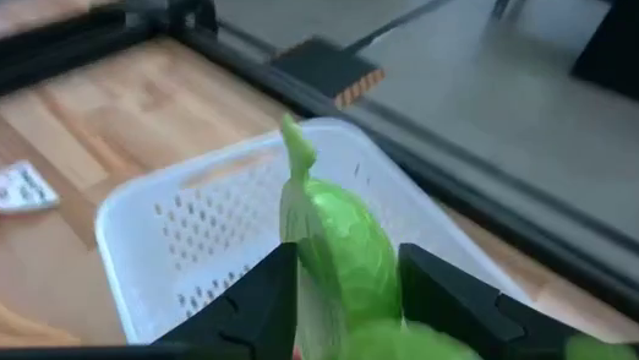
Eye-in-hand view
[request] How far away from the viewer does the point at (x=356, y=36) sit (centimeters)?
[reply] Somewhere near 231.1 cm.
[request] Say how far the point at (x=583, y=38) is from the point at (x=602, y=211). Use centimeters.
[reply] 150.0 cm
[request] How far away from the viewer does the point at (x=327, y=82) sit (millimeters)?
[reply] Depth: 1802 mm.
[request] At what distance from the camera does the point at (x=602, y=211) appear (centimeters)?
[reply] Approximately 152.7 cm.
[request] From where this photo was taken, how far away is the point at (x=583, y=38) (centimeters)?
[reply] Estimated at 249.6 cm.
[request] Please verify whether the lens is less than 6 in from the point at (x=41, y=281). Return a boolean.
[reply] false
